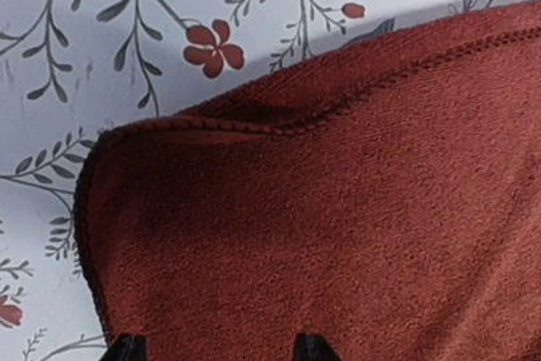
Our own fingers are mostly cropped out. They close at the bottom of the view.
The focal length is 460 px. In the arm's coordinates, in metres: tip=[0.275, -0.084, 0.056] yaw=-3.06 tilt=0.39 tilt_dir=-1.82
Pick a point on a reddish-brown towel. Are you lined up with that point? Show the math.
Reddish-brown towel: pixel (424, 197)
Spot straight below the gripper: (200, 269)
Offset right in the picture: about 0.081 m
Offset up in the picture: about 0.020 m
Picture right, in the arm's axes = (cos(yaw), sin(yaw)) = (cos(-3.06), sin(-3.06)) = (-0.997, -0.082)
Picture up, in the arm's axes = (-sin(yaw), cos(yaw)) = (0.082, -0.997)
Move = offset right * picture right + offset up * picture up = 0.081 * (-0.997, -0.082) + 0.020 * (0.082, -0.997) = (-0.079, -0.027) m
New position = tip + move = (0.275, -0.084) + (-0.079, -0.027) = (0.196, -0.111) m
Distance to move = sqrt((-0.079)^2 + (-0.027)^2) = 0.083 m
Lined up (within 0.02 m)? 0.083 >= 0.02, so no
